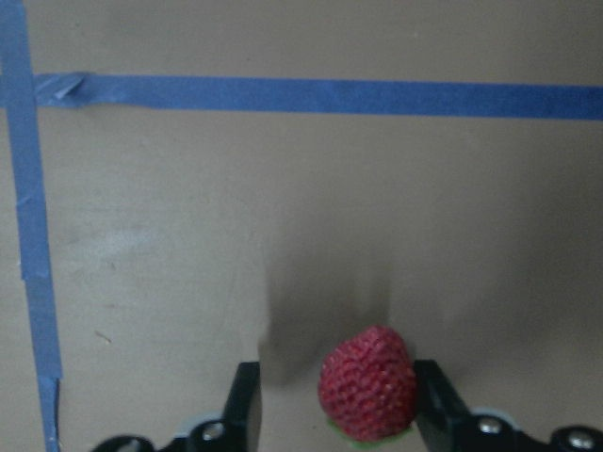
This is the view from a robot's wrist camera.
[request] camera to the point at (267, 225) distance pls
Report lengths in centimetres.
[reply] Approximately 14.7 cm.
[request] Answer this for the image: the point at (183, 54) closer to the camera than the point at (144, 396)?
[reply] Yep
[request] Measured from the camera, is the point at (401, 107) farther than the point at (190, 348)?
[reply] Nope
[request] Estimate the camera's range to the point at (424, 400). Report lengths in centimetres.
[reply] That's 14.0 cm.
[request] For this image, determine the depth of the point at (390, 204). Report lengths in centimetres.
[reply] 14.3 cm.
